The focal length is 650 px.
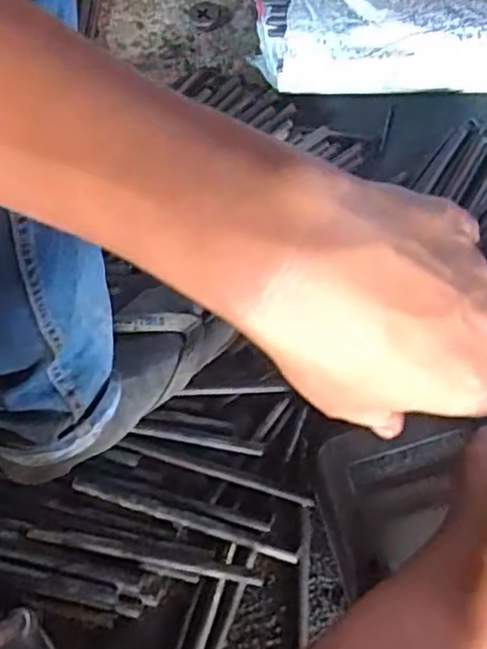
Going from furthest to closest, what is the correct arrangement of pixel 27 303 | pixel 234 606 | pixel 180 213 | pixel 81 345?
pixel 234 606
pixel 81 345
pixel 27 303
pixel 180 213

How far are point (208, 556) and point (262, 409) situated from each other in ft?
0.440

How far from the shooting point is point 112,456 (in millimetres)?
630

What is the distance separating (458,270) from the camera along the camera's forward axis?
21.3 cm

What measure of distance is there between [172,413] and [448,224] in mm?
460

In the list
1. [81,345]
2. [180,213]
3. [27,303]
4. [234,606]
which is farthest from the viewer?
[234,606]

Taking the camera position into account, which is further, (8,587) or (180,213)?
(8,587)

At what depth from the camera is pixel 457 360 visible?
0.702 ft

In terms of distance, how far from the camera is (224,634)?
1.945 feet

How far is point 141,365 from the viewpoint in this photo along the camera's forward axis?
0.581 meters

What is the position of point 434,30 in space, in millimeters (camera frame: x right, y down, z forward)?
(201, -308, 638)

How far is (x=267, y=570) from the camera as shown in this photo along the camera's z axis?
1.996 ft

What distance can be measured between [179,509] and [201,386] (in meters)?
0.111

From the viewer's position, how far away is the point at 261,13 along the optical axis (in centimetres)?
66.9

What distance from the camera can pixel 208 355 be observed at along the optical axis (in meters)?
0.627

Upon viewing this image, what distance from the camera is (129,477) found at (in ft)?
2.052

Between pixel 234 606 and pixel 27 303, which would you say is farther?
pixel 234 606

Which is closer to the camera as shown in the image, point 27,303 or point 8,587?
point 27,303

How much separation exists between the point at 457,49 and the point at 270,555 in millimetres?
535

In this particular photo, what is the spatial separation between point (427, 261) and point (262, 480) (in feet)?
1.507

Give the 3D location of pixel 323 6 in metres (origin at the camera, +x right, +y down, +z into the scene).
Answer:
(0.085, -0.337, 0.641)

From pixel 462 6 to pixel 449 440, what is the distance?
1.447 feet

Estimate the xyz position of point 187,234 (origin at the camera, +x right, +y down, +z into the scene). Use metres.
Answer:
(-0.015, -0.025, 0.173)
